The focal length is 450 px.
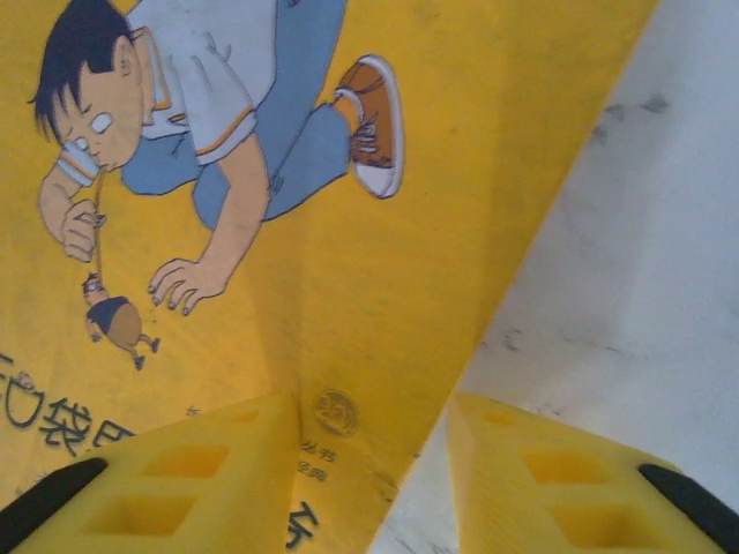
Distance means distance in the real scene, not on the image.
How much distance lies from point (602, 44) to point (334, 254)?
0.184ft

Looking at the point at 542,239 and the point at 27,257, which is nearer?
the point at 542,239

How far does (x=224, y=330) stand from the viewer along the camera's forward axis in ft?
0.312

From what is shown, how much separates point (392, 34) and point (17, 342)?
0.119 m

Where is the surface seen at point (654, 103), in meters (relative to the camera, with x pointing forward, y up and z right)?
(0.072, 0.028, 0.046)

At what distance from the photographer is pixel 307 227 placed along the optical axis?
0.284 feet

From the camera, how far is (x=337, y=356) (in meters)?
0.090

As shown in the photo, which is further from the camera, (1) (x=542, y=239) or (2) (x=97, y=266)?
(2) (x=97, y=266)

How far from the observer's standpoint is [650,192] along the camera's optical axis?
74mm

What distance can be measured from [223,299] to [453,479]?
6.0cm

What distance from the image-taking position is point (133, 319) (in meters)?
0.102

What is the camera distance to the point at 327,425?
0.093 meters

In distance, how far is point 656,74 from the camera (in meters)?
0.072

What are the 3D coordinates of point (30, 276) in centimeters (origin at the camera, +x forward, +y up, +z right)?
(11.2, 0.0, -8.4)

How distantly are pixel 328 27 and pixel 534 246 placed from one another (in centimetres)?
5.3

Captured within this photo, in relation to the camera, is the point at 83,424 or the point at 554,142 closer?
the point at 554,142

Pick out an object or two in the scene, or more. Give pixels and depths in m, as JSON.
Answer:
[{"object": "yellow book", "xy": [346, 231], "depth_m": 0.085}]

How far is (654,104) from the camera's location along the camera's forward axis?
0.072 m
